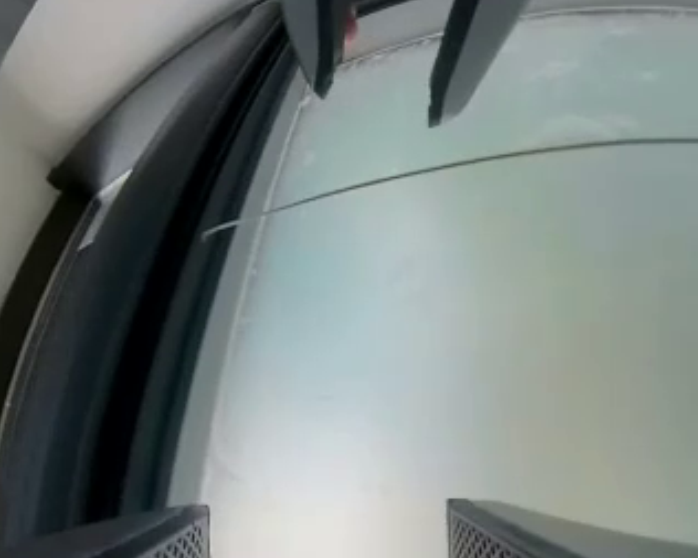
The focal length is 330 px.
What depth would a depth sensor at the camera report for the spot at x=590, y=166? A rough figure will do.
19 cm
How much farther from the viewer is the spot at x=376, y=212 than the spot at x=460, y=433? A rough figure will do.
11 cm
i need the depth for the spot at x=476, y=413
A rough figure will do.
14 cm
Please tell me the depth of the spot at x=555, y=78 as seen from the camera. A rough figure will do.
26 cm
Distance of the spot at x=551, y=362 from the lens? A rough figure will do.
14 cm
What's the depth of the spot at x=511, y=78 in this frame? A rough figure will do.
28 cm
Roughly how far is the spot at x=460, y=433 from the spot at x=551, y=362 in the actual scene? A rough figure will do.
5 cm
